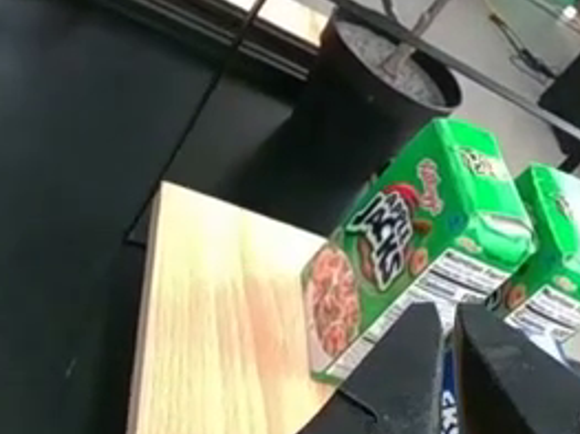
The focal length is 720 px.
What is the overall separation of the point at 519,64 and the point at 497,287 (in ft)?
11.662

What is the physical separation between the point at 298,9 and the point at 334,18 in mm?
174

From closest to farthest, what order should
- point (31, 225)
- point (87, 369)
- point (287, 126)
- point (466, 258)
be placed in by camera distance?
point (466, 258)
point (87, 369)
point (31, 225)
point (287, 126)

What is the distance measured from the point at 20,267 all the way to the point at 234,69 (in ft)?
0.946

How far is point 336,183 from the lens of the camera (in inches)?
22.05

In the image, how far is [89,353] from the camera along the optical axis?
13.88 inches

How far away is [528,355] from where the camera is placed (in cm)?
8.2

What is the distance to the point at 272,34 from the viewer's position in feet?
2.049

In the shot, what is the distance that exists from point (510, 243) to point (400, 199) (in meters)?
0.062

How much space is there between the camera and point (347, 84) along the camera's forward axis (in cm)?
51.5

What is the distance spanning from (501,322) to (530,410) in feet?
0.087

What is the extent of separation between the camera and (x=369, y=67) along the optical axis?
504 mm

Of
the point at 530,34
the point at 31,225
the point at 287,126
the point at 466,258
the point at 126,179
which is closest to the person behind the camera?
the point at 466,258

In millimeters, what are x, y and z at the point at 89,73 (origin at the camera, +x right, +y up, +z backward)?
(-130, 95, -500)

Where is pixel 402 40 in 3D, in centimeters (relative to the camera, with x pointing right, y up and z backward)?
(8.9, 13.9, -55.9)

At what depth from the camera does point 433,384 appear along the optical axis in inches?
3.03

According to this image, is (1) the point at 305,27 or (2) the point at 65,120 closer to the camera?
(2) the point at 65,120

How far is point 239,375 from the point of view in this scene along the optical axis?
32.9 centimetres

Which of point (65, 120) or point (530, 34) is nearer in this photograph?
point (65, 120)

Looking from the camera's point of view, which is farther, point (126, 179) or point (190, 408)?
point (126, 179)

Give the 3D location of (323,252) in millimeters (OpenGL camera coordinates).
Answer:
(19, -18, -380)

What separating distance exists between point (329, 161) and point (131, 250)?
0.647 feet

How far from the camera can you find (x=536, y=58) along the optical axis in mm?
3810
